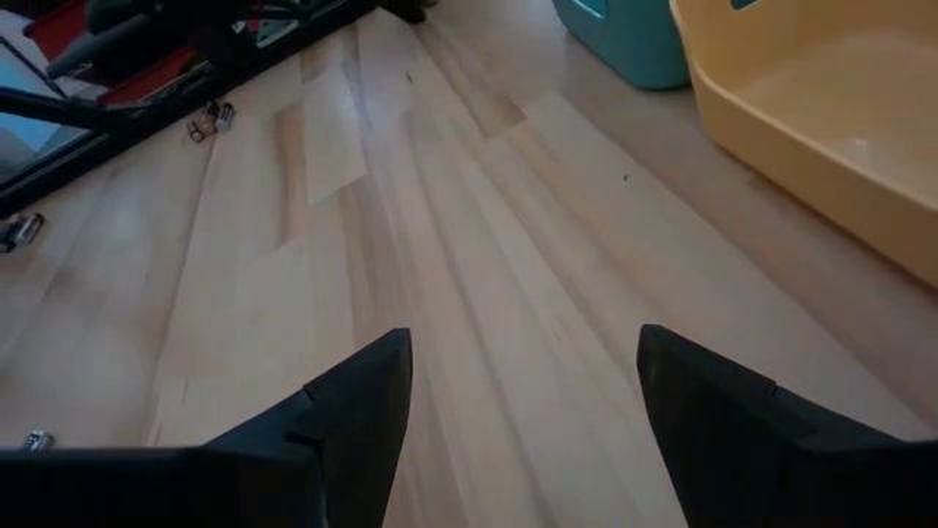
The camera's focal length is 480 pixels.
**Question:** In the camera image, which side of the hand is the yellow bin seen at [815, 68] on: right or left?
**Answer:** right

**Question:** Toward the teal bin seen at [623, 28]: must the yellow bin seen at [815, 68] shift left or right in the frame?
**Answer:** left

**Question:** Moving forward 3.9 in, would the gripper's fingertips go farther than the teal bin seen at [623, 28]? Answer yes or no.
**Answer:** no

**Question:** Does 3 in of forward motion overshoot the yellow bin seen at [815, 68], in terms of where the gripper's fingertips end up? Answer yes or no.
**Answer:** no

